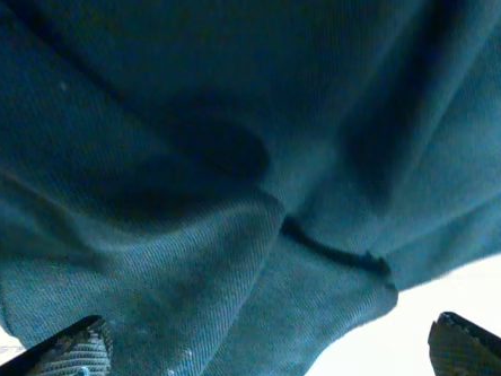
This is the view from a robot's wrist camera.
[INFO] claw alignment to the dark fabric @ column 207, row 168: Left: 1.9 cm / up: 3.2 cm.
[INFO] forward reach from the fingertips to the dark fabric: 3.7 cm.
